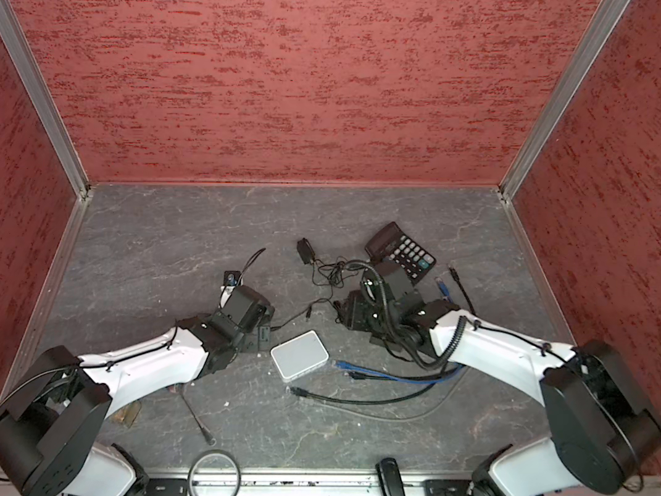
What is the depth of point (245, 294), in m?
0.702
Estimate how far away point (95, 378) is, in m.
0.470
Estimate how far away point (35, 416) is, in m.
0.463
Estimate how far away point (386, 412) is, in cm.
85.8
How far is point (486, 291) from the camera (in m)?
1.036
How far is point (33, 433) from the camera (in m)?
0.447
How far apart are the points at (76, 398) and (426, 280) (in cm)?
82.1
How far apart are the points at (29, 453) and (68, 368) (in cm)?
8.6
